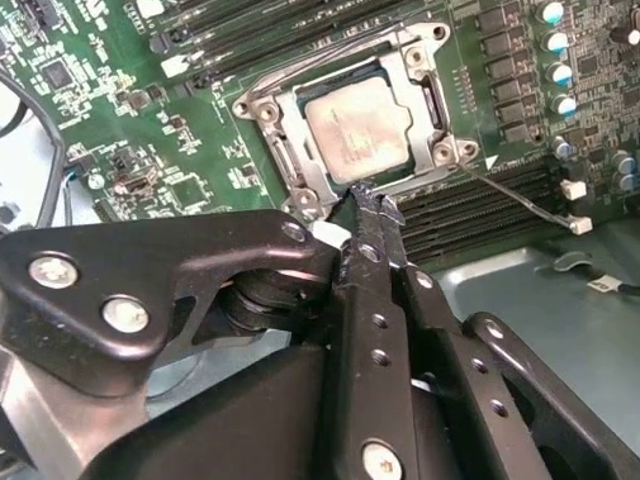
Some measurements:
The camera is separated from the surface at (333, 28) by 213 mm.
The actual distance between the surface at (44, 139) and the surface at (216, 82) is close to 102 mm.
The distance between the lens and the surface at (29, 104) is 236 mm.
Looking through the camera, the surface at (52, 234) is about 77 mm away.
The camera sees the surface at (22, 452) at a depth of 77 mm.
The surface at (124, 94) sits 236 mm from the camera.
From the viewpoint of this photo, the surface at (44, 139) is 262 mm away.
